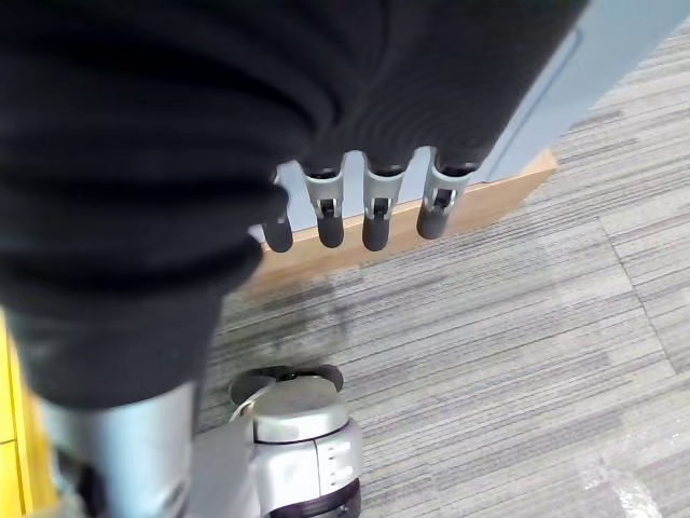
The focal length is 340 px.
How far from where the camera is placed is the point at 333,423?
0.259 metres

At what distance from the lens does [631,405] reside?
1.650 feet

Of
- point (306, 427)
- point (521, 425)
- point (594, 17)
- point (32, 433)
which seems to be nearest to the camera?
point (594, 17)

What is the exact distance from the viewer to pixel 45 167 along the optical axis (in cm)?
5.1

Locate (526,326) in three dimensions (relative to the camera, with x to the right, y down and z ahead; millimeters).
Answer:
(312, 77, 534)

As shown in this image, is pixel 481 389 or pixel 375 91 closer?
pixel 375 91

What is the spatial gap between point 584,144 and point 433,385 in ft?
1.621

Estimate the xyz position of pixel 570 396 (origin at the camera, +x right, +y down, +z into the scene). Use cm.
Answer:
(36.4, 17.9, 51.0)

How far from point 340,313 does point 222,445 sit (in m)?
0.348

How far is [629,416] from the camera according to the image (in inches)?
19.69

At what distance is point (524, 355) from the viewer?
0.525 metres

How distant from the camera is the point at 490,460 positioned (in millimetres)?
502

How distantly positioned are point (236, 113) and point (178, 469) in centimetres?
11.8

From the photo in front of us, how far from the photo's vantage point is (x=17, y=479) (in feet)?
1.113

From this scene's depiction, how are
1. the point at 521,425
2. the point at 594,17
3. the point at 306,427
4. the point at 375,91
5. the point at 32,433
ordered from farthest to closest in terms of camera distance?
the point at 521,425 → the point at 32,433 → the point at 306,427 → the point at 594,17 → the point at 375,91

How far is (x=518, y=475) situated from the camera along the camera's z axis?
49.6 centimetres

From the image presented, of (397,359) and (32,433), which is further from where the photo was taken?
(397,359)

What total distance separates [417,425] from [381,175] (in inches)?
17.94

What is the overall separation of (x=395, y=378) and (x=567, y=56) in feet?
1.459

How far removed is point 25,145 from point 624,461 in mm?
709

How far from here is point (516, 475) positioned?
0.496 m

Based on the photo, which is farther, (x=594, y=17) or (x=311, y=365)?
(x=311, y=365)

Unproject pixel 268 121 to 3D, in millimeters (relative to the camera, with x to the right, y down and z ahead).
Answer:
(-11, -28, 61)
